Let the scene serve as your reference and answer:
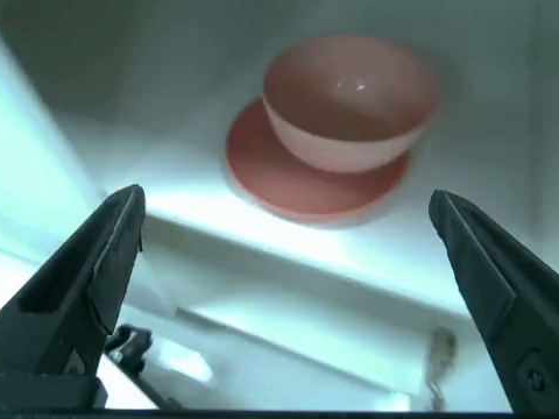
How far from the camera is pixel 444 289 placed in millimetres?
285

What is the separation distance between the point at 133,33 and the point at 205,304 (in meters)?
0.410

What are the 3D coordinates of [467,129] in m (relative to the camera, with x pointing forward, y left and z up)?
(0.384, -0.187, 0.079)

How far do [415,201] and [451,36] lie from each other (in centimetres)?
27.5

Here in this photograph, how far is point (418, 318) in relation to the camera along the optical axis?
555 millimetres

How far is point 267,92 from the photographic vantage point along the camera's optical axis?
33.6 centimetres

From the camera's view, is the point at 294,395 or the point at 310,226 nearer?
the point at 310,226

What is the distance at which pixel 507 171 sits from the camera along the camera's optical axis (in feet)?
1.143

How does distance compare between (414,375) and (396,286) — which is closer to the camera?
(396,286)

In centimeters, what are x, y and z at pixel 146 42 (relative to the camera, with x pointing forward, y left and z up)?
(50.7, 18.2, 22.8)

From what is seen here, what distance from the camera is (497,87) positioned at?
420mm

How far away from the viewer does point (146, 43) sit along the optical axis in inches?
19.89

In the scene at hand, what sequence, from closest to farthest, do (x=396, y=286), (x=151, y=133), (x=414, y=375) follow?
(x=396, y=286), (x=151, y=133), (x=414, y=375)

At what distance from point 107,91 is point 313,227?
1.026 feet

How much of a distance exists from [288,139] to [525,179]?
0.696ft

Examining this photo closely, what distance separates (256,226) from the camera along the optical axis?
325 millimetres

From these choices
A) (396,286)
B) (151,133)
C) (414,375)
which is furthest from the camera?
(414,375)

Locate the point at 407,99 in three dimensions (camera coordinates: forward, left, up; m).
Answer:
(0.329, -0.109, 0.094)

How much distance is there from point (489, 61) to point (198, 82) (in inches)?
13.48

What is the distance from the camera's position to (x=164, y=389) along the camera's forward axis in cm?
63.2

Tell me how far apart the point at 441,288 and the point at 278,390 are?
43.0 centimetres

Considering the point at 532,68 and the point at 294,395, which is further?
the point at 294,395

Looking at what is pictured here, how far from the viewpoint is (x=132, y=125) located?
0.411m
